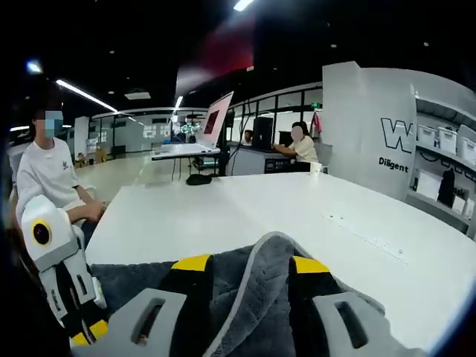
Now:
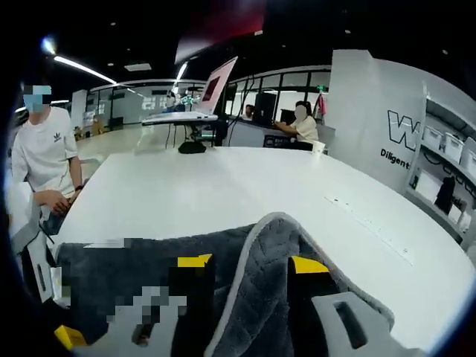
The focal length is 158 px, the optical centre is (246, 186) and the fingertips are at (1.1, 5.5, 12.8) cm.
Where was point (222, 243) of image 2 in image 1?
[233, 259]
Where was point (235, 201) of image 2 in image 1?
[240, 227]
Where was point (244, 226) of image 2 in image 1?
[249, 245]
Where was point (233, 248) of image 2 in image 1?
[242, 262]
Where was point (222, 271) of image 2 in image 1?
[234, 279]
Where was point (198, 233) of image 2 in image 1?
[213, 253]
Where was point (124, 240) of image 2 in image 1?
[152, 263]
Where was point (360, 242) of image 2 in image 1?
[354, 251]
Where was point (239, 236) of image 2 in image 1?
[246, 253]
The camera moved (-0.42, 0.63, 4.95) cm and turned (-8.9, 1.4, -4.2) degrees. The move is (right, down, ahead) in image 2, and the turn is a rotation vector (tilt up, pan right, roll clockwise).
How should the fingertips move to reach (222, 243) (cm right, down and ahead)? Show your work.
Same point in image 1: (233, 259)
Lens distortion: too large to triangulate
Estimated depth: about 17.8 cm
Right of the camera: about -2.9 cm
Down from the camera: about 6.8 cm
Offset = (right, down, depth) - fingertips = (-2.9, 6.8, 17.8) - (1.1, 5.5, 12.8) = (-4.0, 1.3, 5.0) cm
Would closing now pinch that exact spot? no
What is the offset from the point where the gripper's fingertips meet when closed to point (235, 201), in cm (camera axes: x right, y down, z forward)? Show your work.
Same point in image 1: (240, 227)
Lens distortion: small
Corrected for the turn = (240, 227) rotated by (8.9, -1.4, 4.2) degrees = (234, 201)
Parallax in x = 234 - 235 = -1 px, too small to triangulate
Estimated depth: about 28.6 cm
Right of the camera = (x - centre x) * depth / focal length = (235 - 246) * 28.6 / 158 = -2.0 cm
Down from the camera = (y - centre y) * depth / focal length = (201 - 186) * 28.6 / 158 = 2.7 cm
Offset = (right, down, depth) - fingertips = (-2.0, 2.7, 28.6) - (1.1, 5.5, 12.8) = (-3.1, -2.8, 15.8) cm
Would closing now pinch that exact spot? no
